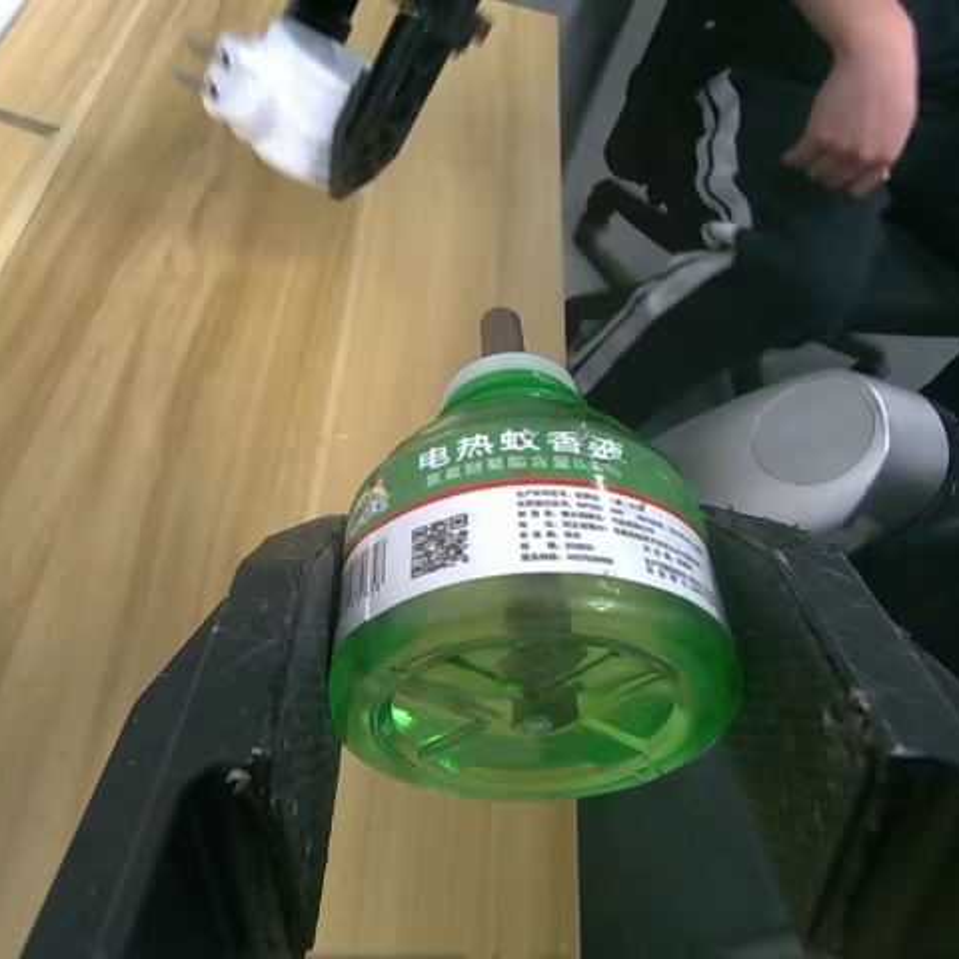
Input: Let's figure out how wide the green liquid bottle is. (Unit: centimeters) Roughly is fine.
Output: 5 centimetres
